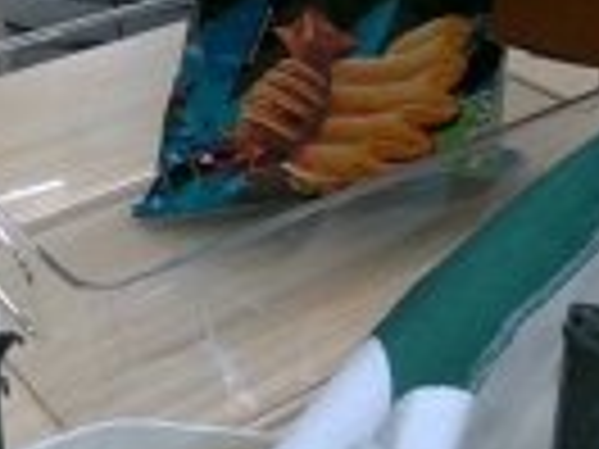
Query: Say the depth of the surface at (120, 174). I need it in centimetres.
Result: Somewhere near 43.2 centimeters.
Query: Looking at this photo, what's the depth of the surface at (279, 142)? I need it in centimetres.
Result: About 37.3 centimeters.
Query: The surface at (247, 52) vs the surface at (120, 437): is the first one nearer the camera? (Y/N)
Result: N
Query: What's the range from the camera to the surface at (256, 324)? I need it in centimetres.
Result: The camera is 35.5 centimeters from the surface at (256, 324).
